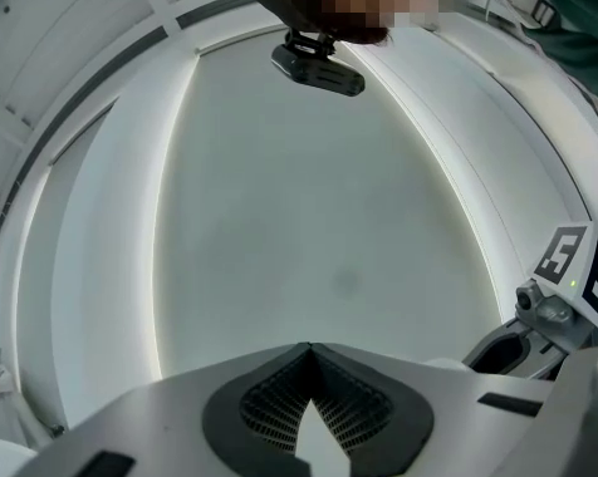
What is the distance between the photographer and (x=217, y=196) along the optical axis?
455mm

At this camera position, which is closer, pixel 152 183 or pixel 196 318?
pixel 196 318

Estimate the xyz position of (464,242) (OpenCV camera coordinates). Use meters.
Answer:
(0.356, 0.003, 0.330)

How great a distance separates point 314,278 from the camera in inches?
14.21

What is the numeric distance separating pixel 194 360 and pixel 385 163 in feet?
2.044

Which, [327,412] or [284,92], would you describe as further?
[284,92]

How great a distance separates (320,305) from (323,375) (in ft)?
0.872

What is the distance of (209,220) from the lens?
0.436 meters

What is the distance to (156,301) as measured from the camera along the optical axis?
1.270ft

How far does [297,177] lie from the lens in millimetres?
436

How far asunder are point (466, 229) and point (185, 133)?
34.28 inches

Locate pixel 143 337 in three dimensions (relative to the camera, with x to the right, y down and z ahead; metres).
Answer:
(-0.357, 0.217, 0.332)

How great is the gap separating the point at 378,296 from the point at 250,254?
10.74 inches

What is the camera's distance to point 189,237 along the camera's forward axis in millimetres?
429

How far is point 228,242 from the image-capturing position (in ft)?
1.346

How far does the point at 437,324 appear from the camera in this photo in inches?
11.62

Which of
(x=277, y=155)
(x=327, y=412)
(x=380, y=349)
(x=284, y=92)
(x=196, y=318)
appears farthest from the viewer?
(x=284, y=92)

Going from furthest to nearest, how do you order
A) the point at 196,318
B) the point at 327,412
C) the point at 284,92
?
1. the point at 284,92
2. the point at 196,318
3. the point at 327,412

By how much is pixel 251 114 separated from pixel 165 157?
0.318 metres

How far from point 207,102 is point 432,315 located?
96.6cm

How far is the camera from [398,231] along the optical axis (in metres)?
0.362

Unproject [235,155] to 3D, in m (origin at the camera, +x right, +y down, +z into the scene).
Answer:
(-0.174, -0.231, 0.493)

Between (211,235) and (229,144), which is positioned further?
(229,144)
